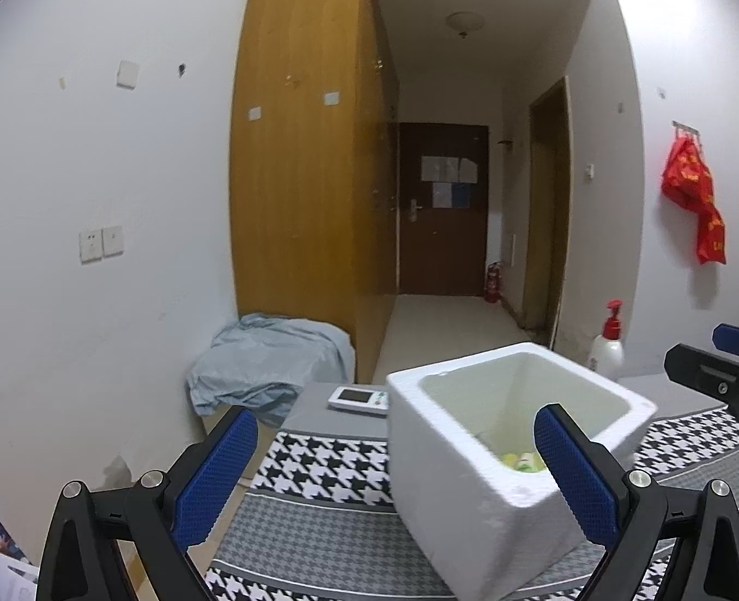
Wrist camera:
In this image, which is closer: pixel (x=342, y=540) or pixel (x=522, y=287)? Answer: pixel (x=342, y=540)
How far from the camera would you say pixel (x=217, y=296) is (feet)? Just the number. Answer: 4.5
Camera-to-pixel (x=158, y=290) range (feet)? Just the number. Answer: 3.3
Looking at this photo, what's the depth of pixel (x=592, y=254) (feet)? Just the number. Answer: 5.2
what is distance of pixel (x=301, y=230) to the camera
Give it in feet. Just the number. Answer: 4.7
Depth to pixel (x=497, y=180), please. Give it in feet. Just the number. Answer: 11.6
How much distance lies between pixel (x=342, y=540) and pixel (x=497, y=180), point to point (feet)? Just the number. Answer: 12.9
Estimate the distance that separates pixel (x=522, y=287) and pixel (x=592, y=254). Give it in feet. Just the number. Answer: 4.1
